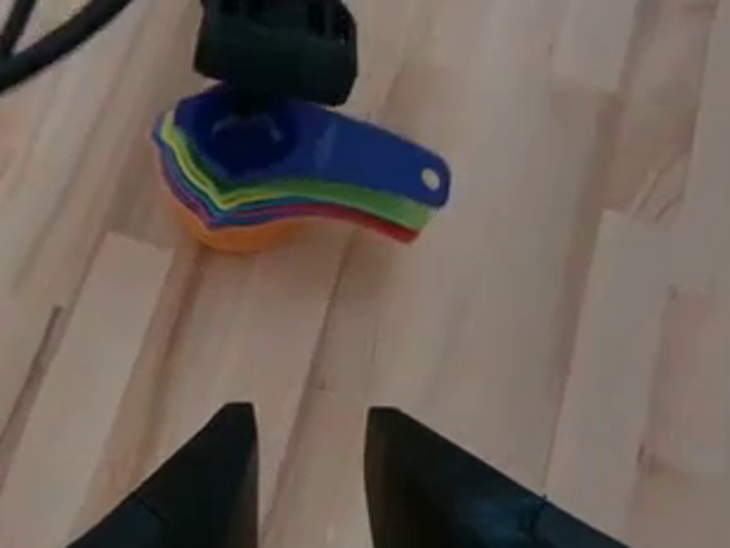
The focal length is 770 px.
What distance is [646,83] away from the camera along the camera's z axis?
514mm

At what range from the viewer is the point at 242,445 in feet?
0.29

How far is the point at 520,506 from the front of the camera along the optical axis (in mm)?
77

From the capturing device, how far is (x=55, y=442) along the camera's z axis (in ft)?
1.26

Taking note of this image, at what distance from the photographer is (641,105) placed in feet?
1.67

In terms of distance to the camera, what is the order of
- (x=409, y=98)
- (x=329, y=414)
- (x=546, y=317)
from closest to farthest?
1. (x=329, y=414)
2. (x=546, y=317)
3. (x=409, y=98)

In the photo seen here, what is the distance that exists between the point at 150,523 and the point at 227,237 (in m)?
0.36

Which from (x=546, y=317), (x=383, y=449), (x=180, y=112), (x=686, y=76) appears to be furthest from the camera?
(x=686, y=76)

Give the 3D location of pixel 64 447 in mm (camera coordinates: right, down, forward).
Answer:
(-160, 92, 385)

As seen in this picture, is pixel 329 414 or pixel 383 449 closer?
pixel 383 449

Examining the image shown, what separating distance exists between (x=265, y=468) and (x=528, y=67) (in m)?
0.30

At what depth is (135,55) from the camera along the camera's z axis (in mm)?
465

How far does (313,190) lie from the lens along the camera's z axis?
1.249 feet

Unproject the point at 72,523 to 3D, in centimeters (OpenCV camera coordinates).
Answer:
(-15.2, 13.0, 37.4)

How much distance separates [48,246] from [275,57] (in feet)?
0.73

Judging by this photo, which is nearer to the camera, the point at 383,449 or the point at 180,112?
the point at 383,449

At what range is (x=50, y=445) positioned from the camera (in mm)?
384

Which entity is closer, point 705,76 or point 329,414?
point 329,414

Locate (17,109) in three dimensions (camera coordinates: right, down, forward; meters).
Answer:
(-0.209, -0.099, 0.441)

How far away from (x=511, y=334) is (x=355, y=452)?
0.368 ft

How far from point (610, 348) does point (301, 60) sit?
272mm

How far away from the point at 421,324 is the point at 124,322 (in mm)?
167

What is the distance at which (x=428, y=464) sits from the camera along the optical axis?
0.09m
